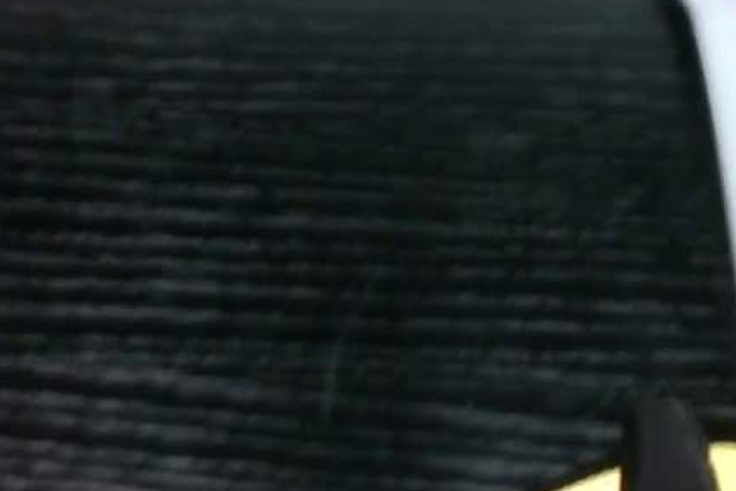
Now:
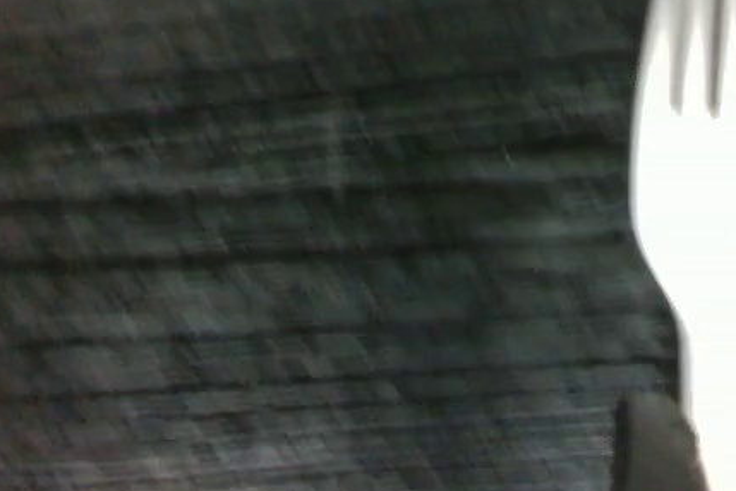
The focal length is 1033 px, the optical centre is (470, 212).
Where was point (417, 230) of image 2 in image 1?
[386, 451]
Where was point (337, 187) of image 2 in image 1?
[327, 406]
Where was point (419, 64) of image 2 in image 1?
[410, 319]
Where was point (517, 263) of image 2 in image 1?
[460, 489]
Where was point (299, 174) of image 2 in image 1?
[299, 391]
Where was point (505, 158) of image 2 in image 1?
[465, 404]
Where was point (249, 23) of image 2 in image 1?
[282, 265]
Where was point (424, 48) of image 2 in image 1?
[416, 308]
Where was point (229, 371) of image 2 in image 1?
out of view
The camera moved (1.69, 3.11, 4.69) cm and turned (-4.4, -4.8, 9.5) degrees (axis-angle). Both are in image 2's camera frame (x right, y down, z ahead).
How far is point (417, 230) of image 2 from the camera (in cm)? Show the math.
Same point in image 1: (386, 451)
Lens distortion: small
Without the rotation = (386, 451) rotated by (4.4, 4.8, -9.5) degrees = (506, 372)
Disparity in y = 372 - 230 = 142 px
Pixels from centre = 372 - 212 = 160 px
Depth = (focal length * move down - pixels from centre * move ahead) / disparity = (1033 * 3.11 - 160 * 4.69) / 142 = (3212.63 - 750.4) / 142 = 2462.23 / 142 = 17.3 cm
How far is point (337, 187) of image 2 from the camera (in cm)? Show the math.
Same point in image 1: (327, 406)
Lens distortion: small
Without the rotation = (327, 406) rotated by (4.4, 4.8, -9.5) degrees = (442, 338)
Disparity in y = 338 - 187 = 151 px
Pixels from centre = 338 - 212 = 126 px
Depth = (focal length * move down - pixels from centre * move ahead) / disparity = (1033 * 3.11 - 126 * 4.69) / 151 = (3212.63 - 590.94) / 151 = 2621.69 / 151 = 17.4 cm
